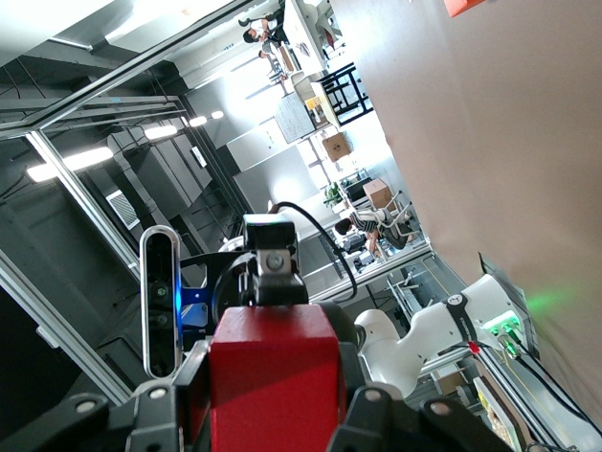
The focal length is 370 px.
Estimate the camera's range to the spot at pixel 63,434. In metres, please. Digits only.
0.096
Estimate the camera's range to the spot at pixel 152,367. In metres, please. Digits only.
0.243
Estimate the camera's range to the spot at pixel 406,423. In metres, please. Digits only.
0.107
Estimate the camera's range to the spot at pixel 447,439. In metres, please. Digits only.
0.094
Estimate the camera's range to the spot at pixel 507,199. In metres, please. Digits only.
0.682
